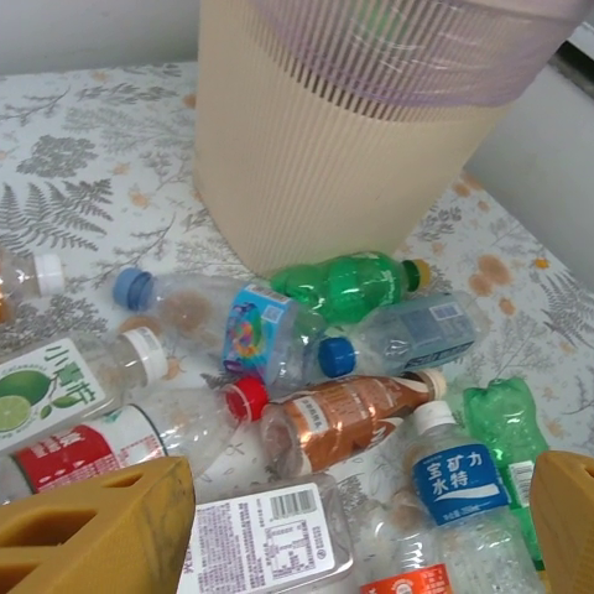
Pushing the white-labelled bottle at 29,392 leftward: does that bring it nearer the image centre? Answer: no
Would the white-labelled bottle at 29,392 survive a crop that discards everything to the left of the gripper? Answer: no
